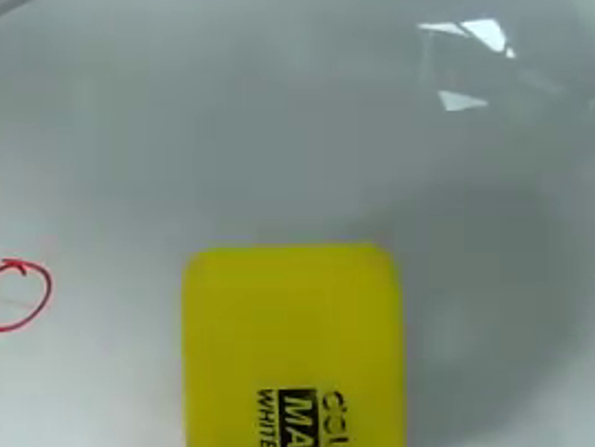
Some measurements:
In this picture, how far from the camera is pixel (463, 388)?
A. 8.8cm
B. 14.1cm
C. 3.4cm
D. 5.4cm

B

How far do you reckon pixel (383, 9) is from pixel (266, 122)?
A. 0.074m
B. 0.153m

A

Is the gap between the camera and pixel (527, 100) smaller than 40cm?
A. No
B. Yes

B

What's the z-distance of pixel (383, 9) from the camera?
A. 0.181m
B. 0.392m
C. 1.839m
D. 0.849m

A

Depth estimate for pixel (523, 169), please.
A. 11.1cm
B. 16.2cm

B

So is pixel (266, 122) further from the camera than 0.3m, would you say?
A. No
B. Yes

A

